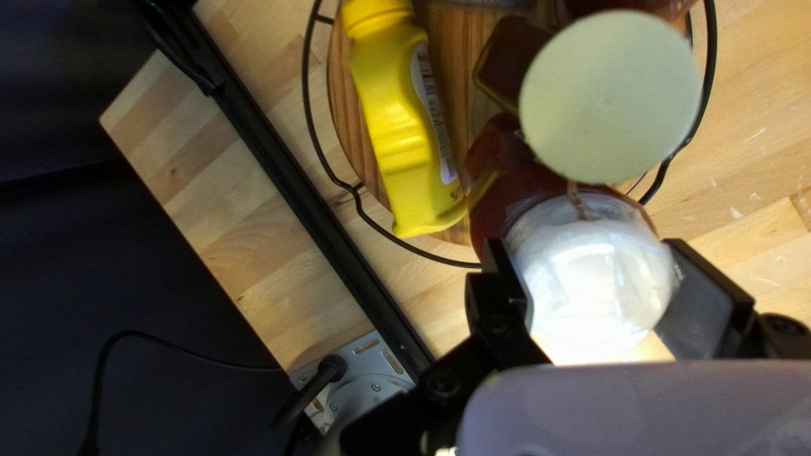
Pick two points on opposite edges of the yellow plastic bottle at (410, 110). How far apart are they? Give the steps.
True span ≈ 4.3 cm
Endpoints: (365, 122), (439, 104)
Span in the image = √((439 − 365)² + (122 − 104)²) = 76 px
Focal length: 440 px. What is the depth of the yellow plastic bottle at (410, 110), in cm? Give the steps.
Distance = focal length × true span / span in the image = 440 × 4.3 / 76 = 24.9 cm
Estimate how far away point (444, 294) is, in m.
0.374
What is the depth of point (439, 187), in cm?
24.6
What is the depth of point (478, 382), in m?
0.102
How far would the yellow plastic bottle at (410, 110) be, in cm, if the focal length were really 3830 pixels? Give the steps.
Distance = focal length × true span / span in the image = 3830 × 4.3 / 76 = 216.7 cm
